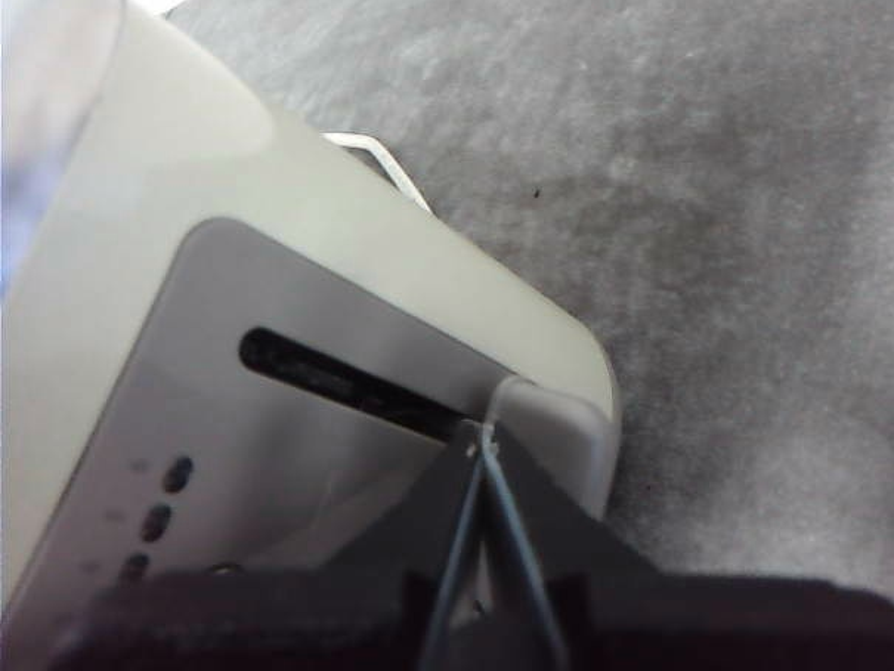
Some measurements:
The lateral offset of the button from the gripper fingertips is 1.6 cm to the right.
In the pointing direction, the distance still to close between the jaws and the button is 3.6 cm.
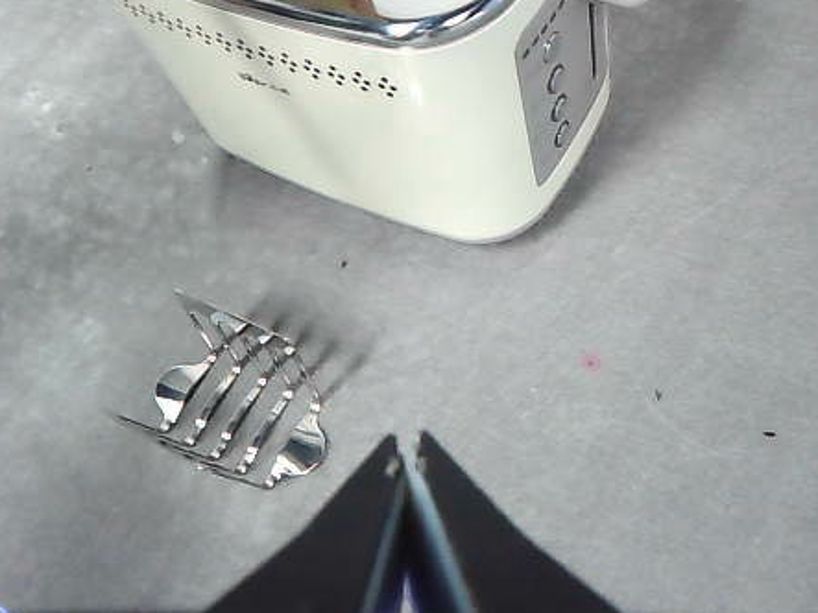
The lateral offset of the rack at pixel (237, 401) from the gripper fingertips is 9.7 cm to the left.
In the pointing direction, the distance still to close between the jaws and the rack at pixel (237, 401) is 31.1 cm.
